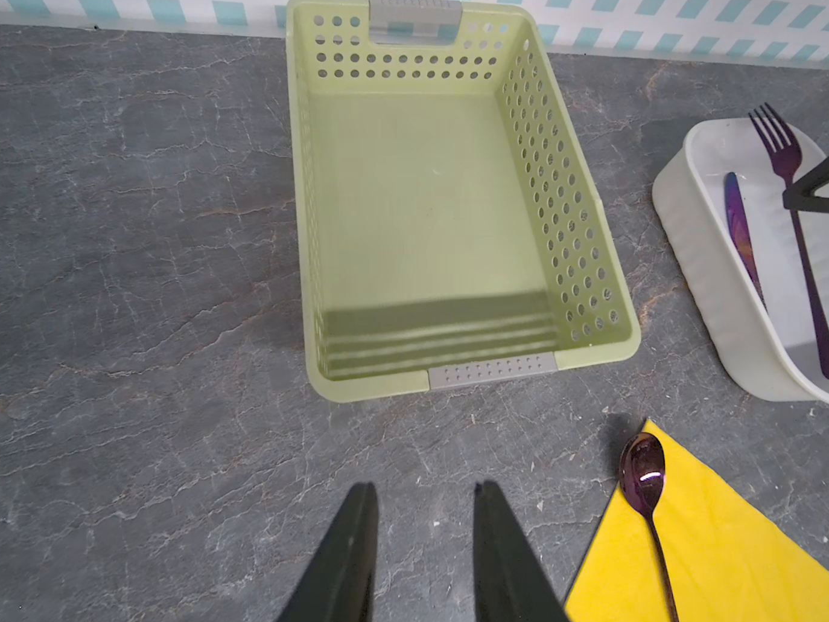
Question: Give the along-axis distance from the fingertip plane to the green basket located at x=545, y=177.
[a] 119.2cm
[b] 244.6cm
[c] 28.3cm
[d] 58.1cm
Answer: [c] 28.3cm

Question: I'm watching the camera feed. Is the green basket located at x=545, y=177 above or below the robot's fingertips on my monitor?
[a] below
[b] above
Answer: [b] above

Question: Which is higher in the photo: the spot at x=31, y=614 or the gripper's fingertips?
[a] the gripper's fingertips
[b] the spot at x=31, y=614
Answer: [a] the gripper's fingertips

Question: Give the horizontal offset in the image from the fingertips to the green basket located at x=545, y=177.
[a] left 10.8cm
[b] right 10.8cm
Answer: [b] right 10.8cm

